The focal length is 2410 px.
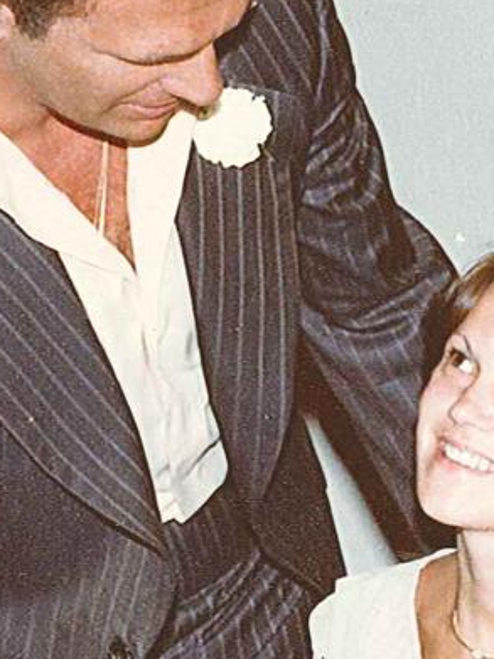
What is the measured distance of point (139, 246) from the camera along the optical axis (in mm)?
2592

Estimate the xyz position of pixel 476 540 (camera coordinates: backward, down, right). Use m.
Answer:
(-2.59, 0.23, 0.25)

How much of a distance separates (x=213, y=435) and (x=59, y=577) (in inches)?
10.4

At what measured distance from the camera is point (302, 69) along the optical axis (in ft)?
8.82

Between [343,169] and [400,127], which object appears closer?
[343,169]

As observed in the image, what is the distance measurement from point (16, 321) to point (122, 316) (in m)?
0.16

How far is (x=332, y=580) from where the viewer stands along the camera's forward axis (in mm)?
2911

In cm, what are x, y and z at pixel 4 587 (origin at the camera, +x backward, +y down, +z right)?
(-258, 28, -26)

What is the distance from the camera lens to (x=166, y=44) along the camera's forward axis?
7.18 feet

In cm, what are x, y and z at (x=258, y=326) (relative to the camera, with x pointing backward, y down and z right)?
(-264, 0, 1)

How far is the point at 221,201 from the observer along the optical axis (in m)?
2.61

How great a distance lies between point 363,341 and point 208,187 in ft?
1.12

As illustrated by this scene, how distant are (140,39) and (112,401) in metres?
0.47

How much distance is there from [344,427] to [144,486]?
1.75 m

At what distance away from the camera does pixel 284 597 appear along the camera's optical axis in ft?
9.40

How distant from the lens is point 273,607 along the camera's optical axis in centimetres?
285

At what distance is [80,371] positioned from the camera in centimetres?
248

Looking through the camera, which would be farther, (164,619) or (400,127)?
(400,127)

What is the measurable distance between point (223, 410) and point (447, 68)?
5.29 feet

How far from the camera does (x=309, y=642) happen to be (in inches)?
114
